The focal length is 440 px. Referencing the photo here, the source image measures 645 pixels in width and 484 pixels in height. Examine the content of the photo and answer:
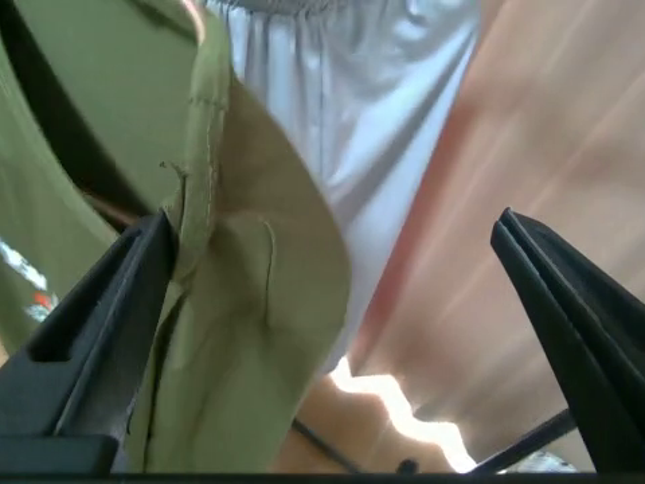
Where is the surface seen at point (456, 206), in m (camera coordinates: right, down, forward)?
(0.230, -0.062, 0.765)

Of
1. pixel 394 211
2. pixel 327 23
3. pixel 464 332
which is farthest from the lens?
pixel 464 332

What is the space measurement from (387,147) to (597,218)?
1.151 feet

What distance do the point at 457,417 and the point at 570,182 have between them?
71.8cm

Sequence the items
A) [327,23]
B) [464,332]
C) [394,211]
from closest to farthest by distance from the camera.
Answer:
[327,23]
[394,211]
[464,332]

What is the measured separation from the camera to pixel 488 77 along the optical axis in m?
0.612

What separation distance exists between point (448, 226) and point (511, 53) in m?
0.313

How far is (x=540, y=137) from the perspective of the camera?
624mm

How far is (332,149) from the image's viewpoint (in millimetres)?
552

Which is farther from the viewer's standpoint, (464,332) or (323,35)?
(464,332)

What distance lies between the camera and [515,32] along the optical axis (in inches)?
22.08

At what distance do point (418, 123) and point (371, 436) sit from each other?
80.8 centimetres

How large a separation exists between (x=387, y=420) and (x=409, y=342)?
210mm

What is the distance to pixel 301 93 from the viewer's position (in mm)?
496

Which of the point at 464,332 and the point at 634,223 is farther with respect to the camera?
the point at 464,332

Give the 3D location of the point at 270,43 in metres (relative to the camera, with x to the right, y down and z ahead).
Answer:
(-0.054, -0.206, 0.452)

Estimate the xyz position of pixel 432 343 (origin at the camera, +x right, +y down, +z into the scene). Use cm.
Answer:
(25.3, 23.5, 102.3)

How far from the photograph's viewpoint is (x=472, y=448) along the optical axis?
43.81 inches

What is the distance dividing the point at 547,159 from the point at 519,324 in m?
0.350

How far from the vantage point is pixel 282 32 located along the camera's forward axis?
1.462 feet

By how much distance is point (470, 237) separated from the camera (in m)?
0.788

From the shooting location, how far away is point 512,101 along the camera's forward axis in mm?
614

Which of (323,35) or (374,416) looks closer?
(323,35)
